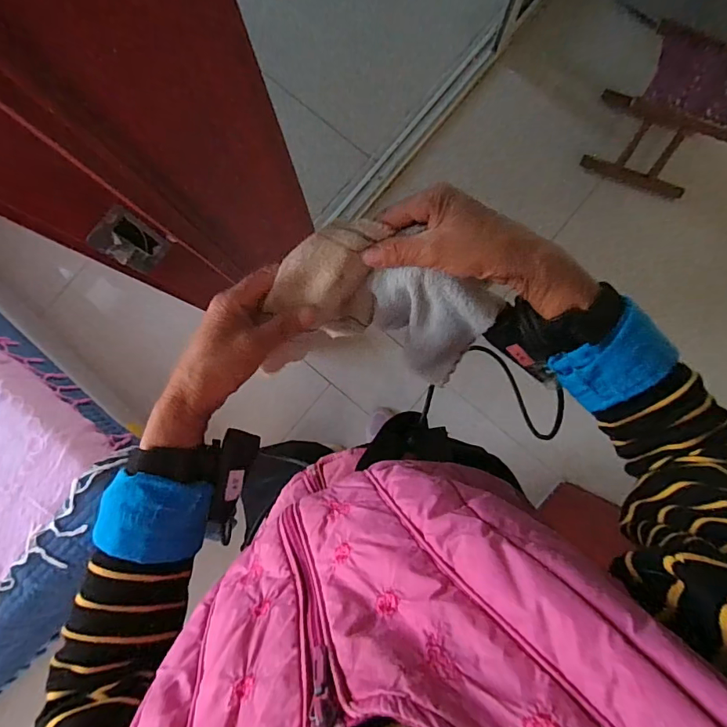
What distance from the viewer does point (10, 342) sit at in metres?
1.033

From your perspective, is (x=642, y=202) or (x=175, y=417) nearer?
(x=175, y=417)

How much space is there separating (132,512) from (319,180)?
1.307m

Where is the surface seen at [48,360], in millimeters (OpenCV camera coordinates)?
(-764, -8, 1131)

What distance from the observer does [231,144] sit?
1.441ft

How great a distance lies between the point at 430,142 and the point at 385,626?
4.784 feet

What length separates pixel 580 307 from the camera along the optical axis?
322 millimetres

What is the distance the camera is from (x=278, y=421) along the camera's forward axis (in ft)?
4.504

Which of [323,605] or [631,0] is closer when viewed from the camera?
[323,605]

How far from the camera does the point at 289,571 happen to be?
0.890ft

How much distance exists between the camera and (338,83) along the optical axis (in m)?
1.416

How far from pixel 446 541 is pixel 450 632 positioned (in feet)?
0.142

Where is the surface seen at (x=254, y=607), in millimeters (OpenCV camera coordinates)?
(-57, 129, 254)

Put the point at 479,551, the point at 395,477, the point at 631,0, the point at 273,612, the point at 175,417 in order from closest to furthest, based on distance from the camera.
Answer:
the point at 479,551, the point at 273,612, the point at 395,477, the point at 175,417, the point at 631,0

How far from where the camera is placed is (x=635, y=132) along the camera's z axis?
1.281 meters

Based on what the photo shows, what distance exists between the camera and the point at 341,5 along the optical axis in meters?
1.404

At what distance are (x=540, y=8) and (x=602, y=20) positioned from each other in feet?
0.643

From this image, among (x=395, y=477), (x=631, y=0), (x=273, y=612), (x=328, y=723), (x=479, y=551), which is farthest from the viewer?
(x=631, y=0)

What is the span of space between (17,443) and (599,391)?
1.036 meters

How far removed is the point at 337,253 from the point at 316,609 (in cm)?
23.3

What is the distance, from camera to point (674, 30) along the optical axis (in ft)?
3.455

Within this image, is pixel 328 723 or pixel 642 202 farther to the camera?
pixel 642 202

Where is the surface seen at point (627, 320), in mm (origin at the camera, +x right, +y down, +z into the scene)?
(179, -30, 316)
